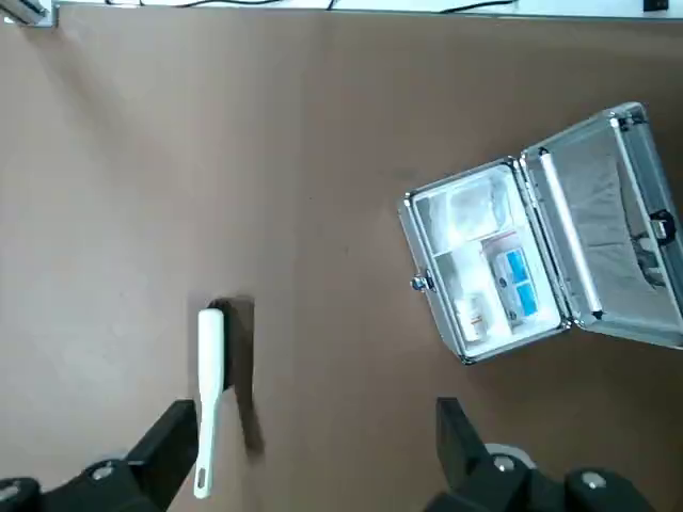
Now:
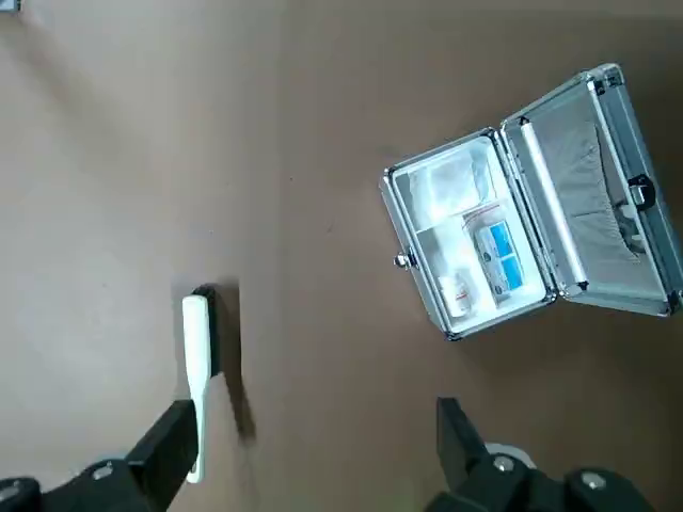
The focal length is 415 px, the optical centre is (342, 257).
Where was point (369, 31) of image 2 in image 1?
[393, 59]
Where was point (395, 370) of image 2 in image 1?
[406, 392]
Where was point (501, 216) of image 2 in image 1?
[517, 242]
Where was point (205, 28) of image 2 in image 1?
[234, 50]
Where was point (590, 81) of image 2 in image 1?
[614, 118]
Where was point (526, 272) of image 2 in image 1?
[541, 299]
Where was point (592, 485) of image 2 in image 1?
on the gripper
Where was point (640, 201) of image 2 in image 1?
[662, 235]
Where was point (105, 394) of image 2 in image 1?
[115, 404]
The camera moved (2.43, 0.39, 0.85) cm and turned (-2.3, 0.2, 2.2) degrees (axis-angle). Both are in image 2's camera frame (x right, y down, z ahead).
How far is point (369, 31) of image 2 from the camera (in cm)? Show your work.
Match in image 1: (393, 59)
Lens distortion: small
With the camera's turn undone = (393, 59) rotated by (2.3, -0.2, -2.2) degrees = (384, 36)
Parallax in x = 384 - 369 = 15 px
Pixels from centre = 384 - 342 = 42 px
Depth = (focal length × move right - pixels from centre × move ahead) / parallax = (415 × 2.43 - 42 × 0.85) / 15 = (1008.45 - 35.7) / 15 = 972.75 / 15 = 64.8 cm
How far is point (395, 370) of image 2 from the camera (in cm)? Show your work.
Match in image 1: (406, 392)
Lens distortion: small
With the camera's turn undone = (406, 392) rotated by (2.3, -0.2, -2.2) degrees = (409, 371)
Parallax in x = 409 - 395 = 14 px
Pixels from centre = 409 - 342 = 67 px
Depth = (focal length × move right - pixels from centre × move ahead) / parallax = (415 × 2.43 - 67 × 0.85) / 14 = (1008.45 - 56.95) / 14 = 951.5 / 14 = 68.0 cm
